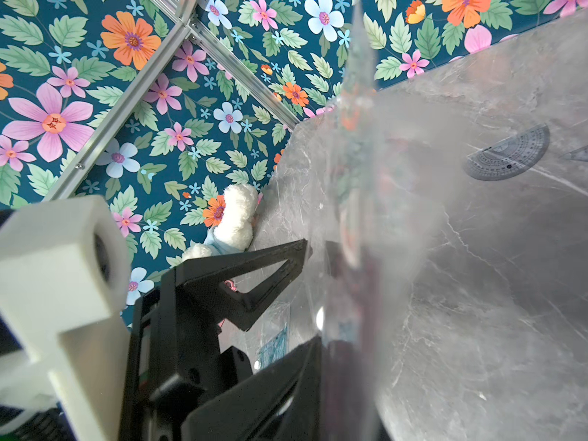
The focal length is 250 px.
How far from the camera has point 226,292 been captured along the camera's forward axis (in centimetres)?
16.4

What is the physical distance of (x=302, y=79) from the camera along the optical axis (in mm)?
691

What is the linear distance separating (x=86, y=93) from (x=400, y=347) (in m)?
0.789

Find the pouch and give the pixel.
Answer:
[358,190]

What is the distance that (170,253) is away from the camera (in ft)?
2.415

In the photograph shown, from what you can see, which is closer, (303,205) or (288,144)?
(303,205)

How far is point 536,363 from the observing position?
0.630ft

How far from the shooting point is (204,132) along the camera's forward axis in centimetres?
75.7

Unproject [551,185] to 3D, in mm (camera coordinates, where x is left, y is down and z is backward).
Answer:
(-277, -34, -230)

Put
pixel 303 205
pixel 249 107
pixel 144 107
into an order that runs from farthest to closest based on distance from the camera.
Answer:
pixel 249 107
pixel 144 107
pixel 303 205

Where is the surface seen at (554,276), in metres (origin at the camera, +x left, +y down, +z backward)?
(-0.245, 0.050, -0.203)

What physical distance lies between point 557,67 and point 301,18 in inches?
18.66

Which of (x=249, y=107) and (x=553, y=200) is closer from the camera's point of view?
(x=553, y=200)

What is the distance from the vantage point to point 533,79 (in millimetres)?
290

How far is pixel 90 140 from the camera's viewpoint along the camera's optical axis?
598 millimetres

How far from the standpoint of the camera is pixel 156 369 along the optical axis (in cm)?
12.4

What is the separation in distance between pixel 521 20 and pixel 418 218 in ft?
1.066

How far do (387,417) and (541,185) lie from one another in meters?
0.296
